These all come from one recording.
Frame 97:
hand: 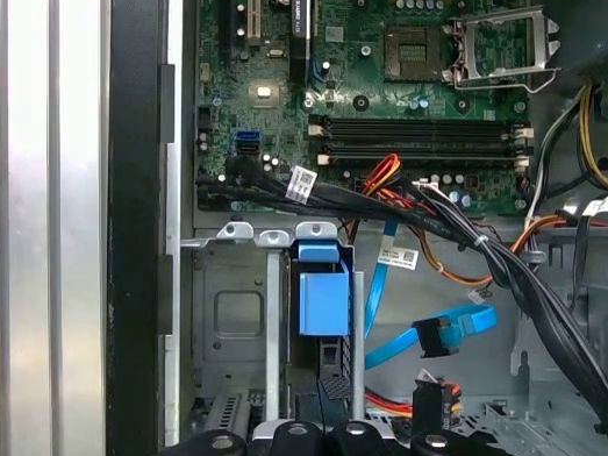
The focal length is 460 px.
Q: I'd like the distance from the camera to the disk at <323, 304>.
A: 19.6 centimeters
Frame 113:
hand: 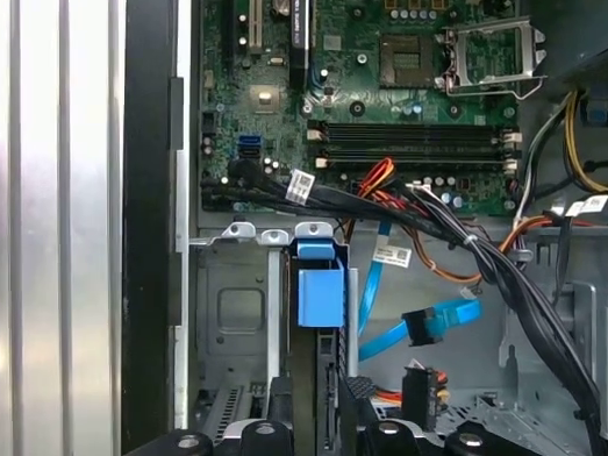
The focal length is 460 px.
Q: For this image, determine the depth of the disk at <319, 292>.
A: 21.2 centimeters
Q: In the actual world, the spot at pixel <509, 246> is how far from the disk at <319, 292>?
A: 18.9 centimeters
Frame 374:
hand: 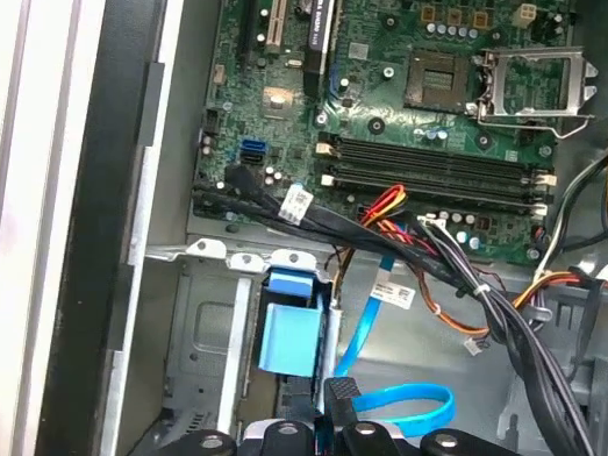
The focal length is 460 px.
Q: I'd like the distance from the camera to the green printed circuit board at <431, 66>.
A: 32.1 centimeters
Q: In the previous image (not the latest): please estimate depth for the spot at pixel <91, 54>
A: 36.2 centimeters
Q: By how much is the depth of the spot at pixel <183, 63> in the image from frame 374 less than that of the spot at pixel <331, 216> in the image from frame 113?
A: 4.5 centimeters
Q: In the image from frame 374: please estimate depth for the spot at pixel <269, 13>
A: 31.5 centimeters
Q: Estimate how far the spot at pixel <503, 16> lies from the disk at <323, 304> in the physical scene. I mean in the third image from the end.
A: 26.0 centimeters
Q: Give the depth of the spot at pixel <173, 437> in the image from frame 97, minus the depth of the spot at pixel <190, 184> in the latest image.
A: -12.9 centimeters
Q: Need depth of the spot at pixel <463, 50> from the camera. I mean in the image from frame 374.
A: 32.3 centimeters
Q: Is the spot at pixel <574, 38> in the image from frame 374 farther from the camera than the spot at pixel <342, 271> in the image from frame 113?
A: Yes
